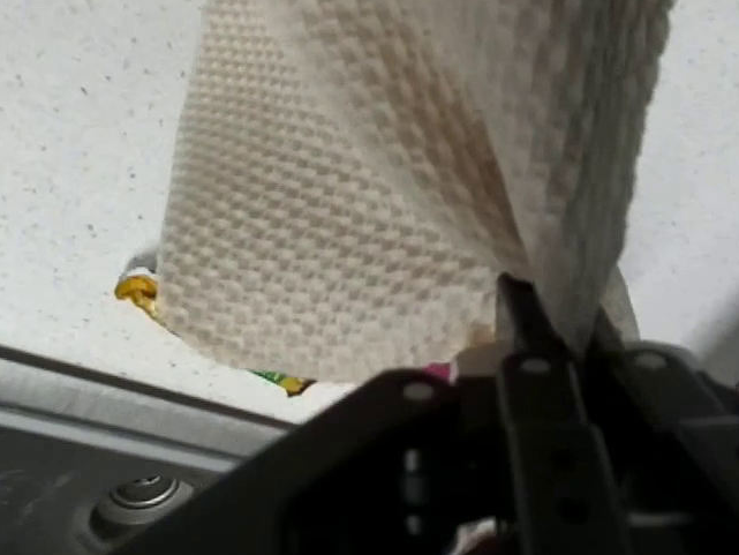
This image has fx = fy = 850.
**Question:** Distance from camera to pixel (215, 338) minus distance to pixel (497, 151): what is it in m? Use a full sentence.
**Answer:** In this image, pixel (215, 338) is behind pixel (497, 151) by roughly 0.059 metres.

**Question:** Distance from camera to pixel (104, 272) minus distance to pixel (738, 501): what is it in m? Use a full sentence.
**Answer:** In this image, pixel (104, 272) is behind pixel (738, 501) by roughly 0.296 metres.

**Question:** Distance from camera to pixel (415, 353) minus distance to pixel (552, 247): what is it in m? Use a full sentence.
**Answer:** In this image, pixel (415, 353) is behind pixel (552, 247) by roughly 0.044 metres.

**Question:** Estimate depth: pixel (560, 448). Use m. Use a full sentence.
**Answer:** Looking through the camera, pixel (560, 448) is about 0.101 metres away.

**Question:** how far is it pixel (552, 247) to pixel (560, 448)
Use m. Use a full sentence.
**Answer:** The vector from pixel (552, 247) to pixel (560, 448) has a length of 0.044 metres.

